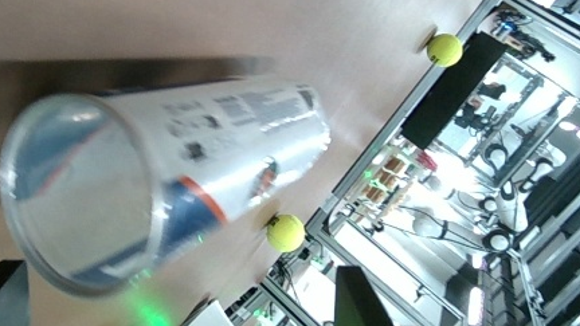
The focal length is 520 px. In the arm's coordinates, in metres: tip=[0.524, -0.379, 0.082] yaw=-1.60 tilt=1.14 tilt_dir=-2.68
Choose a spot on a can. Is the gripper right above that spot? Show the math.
Can: pixel (117, 181)
Going straight down, the gripper lands at: (30, 140)
Gap right in the picture ≈ 0.012 m
Gap up in the picture ≈ -0.003 m
Picture right, in the arm's axes = (cos(yaw), sin(yaw)) = (cos(-1.60), sin(-1.60)) = (-0.029, -1.000)
Picture up, in the arm's axes = (-sin(yaw), cos(yaw)) = (1.000, -0.029)
Move = gap right × picture right + gap up × picture up = 0.012 × (-0.029, -1.000) + (-0.003) × (1.000, -0.029) = (-0.003, -0.012) m
Goal = tip + move = (0.524, -0.379) + (-0.003, -0.012) = (0.521, -0.391) m
Length of the move = √((-0.003)² + (-0.012)²) = 0.012 m
Lined up (within 0.02 m)? 0.012 < 0.02, so yes
